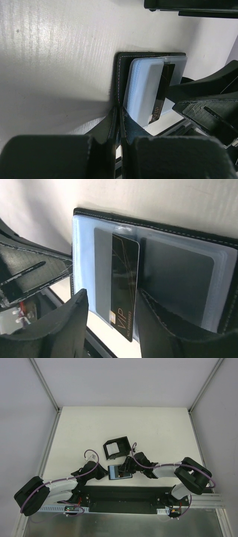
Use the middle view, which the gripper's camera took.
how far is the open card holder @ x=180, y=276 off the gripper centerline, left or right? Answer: Right 4.3 centimetres.
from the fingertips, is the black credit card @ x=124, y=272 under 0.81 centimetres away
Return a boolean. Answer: False
